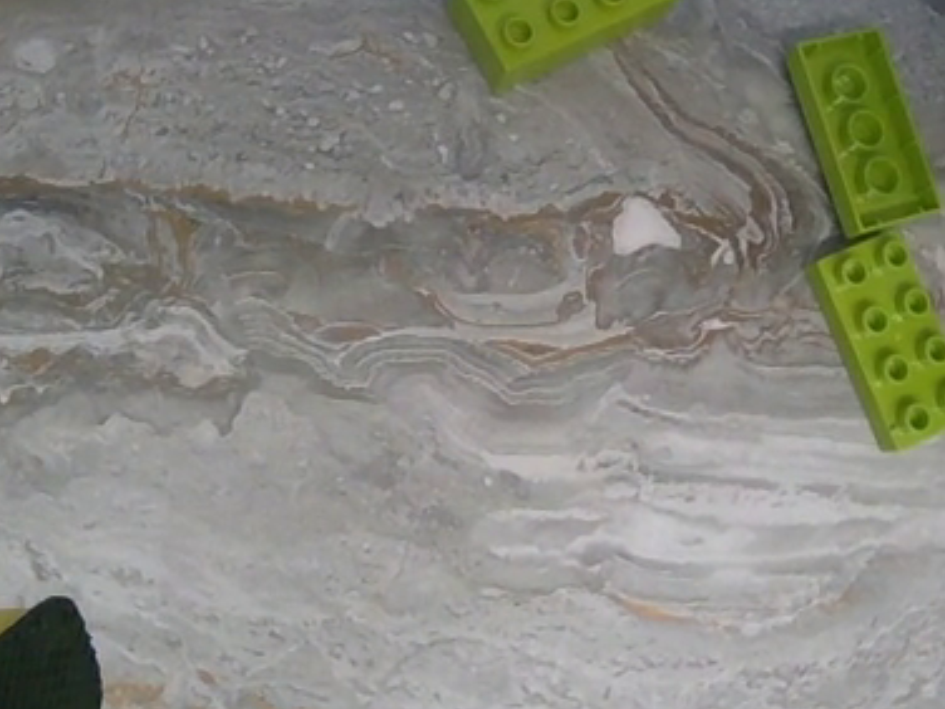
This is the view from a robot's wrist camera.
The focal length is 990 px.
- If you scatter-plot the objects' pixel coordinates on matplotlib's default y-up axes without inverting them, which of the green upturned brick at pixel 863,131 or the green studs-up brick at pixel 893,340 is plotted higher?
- The green studs-up brick.
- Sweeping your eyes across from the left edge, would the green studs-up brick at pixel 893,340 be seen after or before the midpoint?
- After.
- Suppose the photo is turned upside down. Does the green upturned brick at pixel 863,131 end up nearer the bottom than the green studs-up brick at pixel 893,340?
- Yes.
